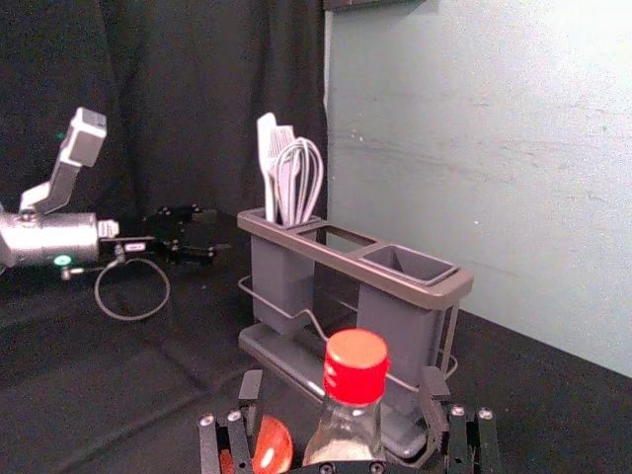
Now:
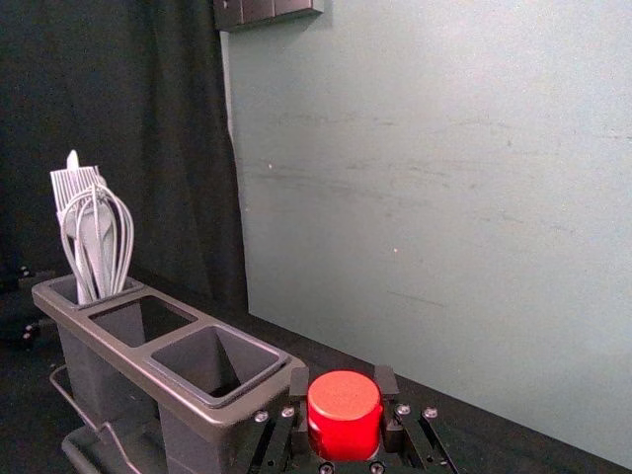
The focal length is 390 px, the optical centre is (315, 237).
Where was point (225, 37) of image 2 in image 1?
[330, 16]
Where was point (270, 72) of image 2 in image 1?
[370, 51]
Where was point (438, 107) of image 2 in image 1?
[536, 91]
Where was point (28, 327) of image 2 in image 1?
[210, 248]
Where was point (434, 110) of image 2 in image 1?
[532, 93]
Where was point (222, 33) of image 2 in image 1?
[327, 12]
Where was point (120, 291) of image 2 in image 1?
[307, 221]
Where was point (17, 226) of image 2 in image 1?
[148, 178]
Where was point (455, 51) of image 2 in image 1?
[561, 39]
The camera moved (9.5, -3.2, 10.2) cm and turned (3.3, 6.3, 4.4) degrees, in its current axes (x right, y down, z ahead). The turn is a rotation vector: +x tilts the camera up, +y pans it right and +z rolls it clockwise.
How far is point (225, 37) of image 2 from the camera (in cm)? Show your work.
Match in image 1: (330, 16)
Lens distortion: small
With the camera's turn undone = (330, 16) rotated by (-3.3, -6.3, -4.4) degrees = (272, 45)
Disparity in x = 272 - 225 = 47 px
Pixels from centre = 272 - 315 = -43 px
Depth = (focal length * move right - pixels from centre * move ahead) / disparity = (390 * 9.5 - (-43) * 10.2) / 47 = (3705 - (-438.6)) / 47 = 4143.6 / 47 = 88.2 cm
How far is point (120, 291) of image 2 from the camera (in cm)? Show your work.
Match in image 1: (307, 221)
Lens distortion: small
With the camera's turn undone = (307, 221) rotated by (-3.3, -6.3, -4.4) degrees = (264, 246)
Disparity in x = 264 - 120 = 144 px
Pixels from centre = 264 - 315 = -51 px
Depth = (focal length * move right - pixels from centre * move ahead) / disparity = (390 * 9.5 - (-51) * 10.2) / 144 = (3705 - (-520.2)) / 144 = 4225.2 / 144 = 29.3 cm
